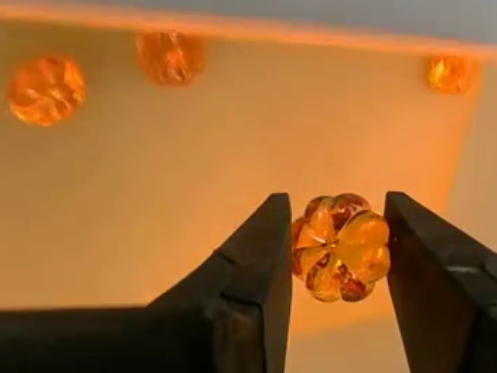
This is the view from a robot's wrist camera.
hey, in this photo is the tan tray seen at (x=203, y=139) on the left or right side of the amber pumpkin trinket seen at (x=341, y=247)? Return JSON.
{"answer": "left"}
Does the amber pumpkin trinket seen at (x=341, y=247) lie closer to the camera than the tan tray seen at (x=203, y=139), or farther from it? Return JSON.
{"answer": "closer"}
The tan tray seen at (x=203, y=139) remains still. In the picture, must the amber pumpkin trinket seen at (x=341, y=247) travel down or up to get to it? Return JSON.
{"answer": "up"}
